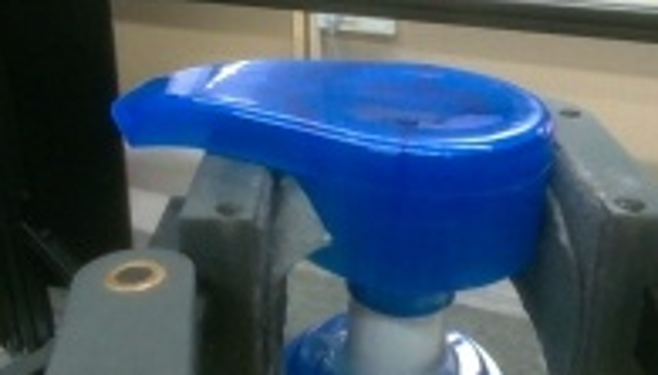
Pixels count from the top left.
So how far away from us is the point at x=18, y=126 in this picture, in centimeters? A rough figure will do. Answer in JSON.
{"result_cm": 132}
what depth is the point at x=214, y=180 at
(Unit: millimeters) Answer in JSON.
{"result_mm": 86}
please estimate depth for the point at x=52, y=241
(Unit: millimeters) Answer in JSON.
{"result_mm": 1419}
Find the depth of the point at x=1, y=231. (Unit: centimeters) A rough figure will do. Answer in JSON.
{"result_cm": 136}
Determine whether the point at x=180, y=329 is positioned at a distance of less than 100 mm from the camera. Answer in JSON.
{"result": true}
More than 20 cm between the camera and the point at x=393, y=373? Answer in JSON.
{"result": false}
